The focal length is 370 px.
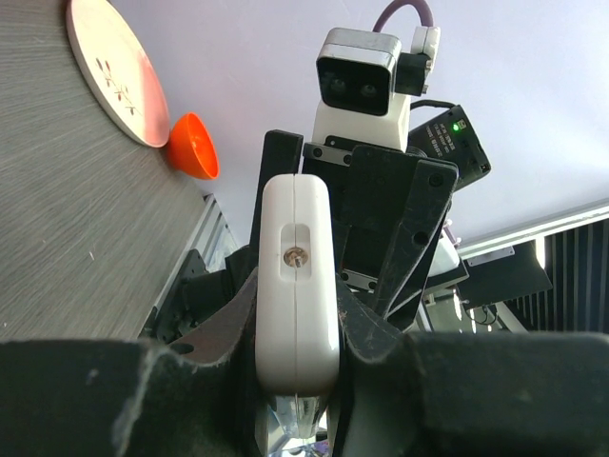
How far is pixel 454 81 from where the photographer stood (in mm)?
673

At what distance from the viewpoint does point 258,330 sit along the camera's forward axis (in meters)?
0.07

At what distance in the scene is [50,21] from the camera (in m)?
0.40

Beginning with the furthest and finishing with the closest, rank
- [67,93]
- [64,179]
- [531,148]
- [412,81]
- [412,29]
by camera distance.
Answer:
1. [531,148]
2. [412,29]
3. [67,93]
4. [64,179]
5. [412,81]

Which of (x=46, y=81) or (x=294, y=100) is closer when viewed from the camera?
(x=46, y=81)

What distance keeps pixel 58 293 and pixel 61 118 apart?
0.18m

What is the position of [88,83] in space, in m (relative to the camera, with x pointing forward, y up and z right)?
(0.427, 0.170, -0.251)

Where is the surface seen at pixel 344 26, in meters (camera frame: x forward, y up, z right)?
(0.623, 0.344, 0.066)

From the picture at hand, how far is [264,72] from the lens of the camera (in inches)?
25.70

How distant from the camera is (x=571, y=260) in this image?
2.84m

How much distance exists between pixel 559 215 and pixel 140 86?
2.812ft

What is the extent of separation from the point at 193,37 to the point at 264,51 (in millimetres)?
119

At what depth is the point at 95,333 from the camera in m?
0.33

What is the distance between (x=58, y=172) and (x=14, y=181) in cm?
5.3

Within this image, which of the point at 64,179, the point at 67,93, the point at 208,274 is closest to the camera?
the point at 64,179

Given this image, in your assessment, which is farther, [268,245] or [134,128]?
[134,128]

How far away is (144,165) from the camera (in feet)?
1.67

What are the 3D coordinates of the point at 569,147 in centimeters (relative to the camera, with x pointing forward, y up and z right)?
(73.8, 16.7, 52.8)

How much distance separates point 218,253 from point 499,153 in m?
0.58

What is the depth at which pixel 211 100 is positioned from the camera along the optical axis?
66.9cm

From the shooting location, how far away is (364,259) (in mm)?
242

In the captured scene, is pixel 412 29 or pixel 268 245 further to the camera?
pixel 412 29

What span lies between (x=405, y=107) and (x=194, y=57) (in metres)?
0.53
